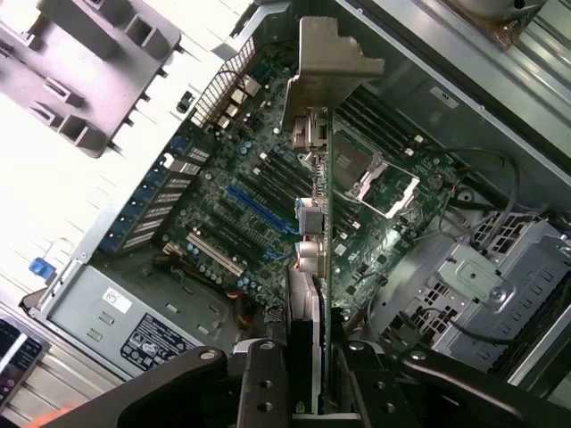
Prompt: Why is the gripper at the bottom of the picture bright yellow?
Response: It's black, not yellow.

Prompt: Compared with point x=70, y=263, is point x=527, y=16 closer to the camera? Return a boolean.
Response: false

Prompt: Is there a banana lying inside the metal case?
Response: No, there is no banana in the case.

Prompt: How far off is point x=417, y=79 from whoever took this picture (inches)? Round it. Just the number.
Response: 14

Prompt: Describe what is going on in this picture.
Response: A gripper holds an expansion card with a metal bracket above an open computer case.

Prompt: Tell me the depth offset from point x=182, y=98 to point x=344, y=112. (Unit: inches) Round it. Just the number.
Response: 6

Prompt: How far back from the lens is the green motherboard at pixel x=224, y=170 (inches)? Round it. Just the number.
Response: 18

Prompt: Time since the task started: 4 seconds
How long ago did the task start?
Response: 4 seconds ago

